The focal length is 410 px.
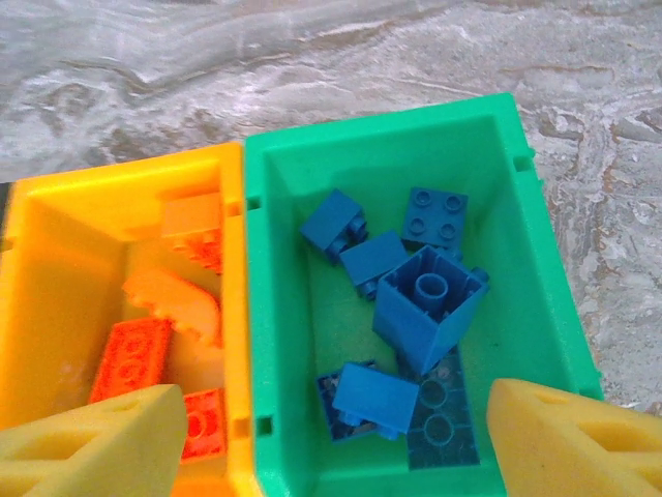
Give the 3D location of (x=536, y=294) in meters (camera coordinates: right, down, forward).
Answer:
(0.077, 0.017, 0.151)

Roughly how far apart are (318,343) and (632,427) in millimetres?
169

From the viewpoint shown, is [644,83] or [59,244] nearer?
[59,244]

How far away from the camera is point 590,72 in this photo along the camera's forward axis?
0.252m

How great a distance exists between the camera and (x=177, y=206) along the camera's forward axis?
196mm

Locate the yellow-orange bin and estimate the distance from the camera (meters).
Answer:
(62, 259), 0.211 meters

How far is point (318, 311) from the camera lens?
231 mm

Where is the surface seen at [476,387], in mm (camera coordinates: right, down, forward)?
(74, 72, 207)

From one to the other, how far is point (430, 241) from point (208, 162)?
0.118 m

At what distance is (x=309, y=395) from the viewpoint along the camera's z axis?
19.5 centimetres

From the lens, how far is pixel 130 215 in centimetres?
22.3

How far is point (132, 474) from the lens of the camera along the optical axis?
7.2 cm

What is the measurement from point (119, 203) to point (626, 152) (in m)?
0.285

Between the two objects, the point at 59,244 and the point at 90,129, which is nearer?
the point at 59,244

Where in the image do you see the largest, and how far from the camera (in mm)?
[429, 305], 176 mm

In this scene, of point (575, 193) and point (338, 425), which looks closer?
point (338, 425)

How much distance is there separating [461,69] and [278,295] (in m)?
0.204

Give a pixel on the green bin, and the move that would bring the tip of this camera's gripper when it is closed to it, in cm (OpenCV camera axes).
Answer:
(383, 124), offset (2.1, -8.9, 8.2)

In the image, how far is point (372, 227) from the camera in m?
0.241

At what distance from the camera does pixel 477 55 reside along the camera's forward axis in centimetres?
27.0
